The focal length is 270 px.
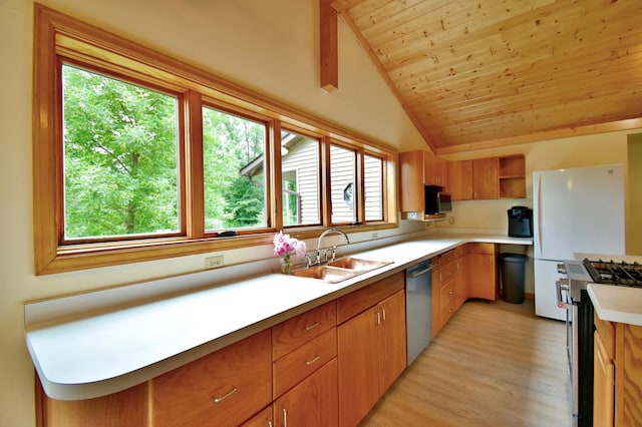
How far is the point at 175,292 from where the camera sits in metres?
1.40

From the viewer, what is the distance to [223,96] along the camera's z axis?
1.71 metres

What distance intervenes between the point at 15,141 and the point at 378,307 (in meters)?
1.94

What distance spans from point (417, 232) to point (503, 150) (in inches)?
73.6

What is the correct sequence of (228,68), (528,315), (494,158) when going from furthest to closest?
(494,158) > (528,315) > (228,68)

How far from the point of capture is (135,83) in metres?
1.41

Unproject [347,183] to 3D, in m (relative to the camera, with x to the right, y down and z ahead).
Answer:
(0.32, -0.36, 3.21)

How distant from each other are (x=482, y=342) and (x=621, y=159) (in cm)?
307

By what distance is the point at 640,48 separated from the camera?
2633mm

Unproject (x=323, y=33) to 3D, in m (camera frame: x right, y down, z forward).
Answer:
(0.02, -1.66, 2.46)

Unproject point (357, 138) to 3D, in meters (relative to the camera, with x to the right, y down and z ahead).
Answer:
(0.40, -0.82, 2.92)

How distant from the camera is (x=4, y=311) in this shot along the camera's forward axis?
0.95 m

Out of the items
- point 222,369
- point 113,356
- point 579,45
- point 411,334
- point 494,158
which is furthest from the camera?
point 494,158

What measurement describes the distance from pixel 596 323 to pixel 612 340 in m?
0.33

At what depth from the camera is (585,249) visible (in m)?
2.93

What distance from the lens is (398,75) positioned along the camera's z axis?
11.4 feet

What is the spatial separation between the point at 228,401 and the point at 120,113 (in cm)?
143

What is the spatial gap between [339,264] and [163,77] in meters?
1.77

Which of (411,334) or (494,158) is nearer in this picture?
(411,334)

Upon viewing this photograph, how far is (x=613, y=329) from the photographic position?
3.25ft

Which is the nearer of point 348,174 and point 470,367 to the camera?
point 470,367

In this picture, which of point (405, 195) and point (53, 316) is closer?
point (53, 316)

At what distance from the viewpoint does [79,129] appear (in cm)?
123
